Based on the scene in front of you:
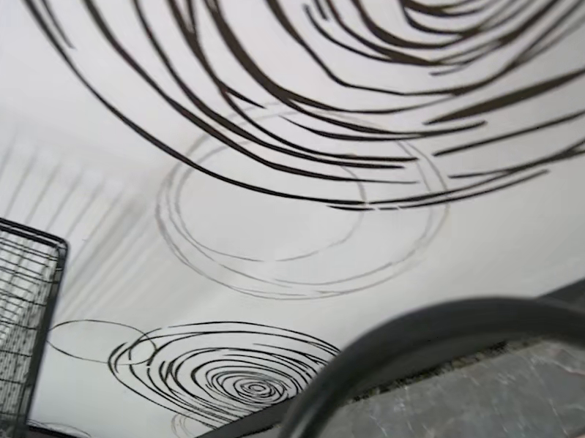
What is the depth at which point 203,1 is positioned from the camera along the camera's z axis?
8.19 inches

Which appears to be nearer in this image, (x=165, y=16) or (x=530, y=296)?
(x=165, y=16)

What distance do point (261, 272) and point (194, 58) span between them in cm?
19.3

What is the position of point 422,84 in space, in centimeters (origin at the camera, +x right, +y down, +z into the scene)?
(6.3, -6.1, 24.3)

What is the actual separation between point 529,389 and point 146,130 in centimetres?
30.4

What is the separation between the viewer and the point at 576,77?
238 mm

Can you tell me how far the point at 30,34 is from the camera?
0.715 ft

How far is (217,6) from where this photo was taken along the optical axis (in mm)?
210

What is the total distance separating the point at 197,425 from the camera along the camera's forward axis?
0.711 meters

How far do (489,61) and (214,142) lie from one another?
5.67 inches

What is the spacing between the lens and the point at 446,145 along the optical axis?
0.275m

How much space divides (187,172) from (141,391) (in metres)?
0.441

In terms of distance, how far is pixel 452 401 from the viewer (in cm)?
39.4

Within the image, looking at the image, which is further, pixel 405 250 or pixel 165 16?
pixel 405 250

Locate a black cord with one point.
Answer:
[460, 313]

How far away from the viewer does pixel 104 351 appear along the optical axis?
1.758 ft

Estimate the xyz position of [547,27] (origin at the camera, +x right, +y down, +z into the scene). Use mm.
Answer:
(109, -77, 218)
